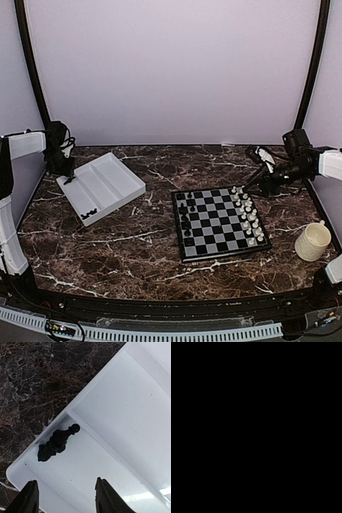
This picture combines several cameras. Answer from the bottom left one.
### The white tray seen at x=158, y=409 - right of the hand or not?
yep

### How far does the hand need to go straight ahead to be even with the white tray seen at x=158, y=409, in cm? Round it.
The approach-axis offset between the TCP and the white tray seen at x=158, y=409 is 6 centimeters.

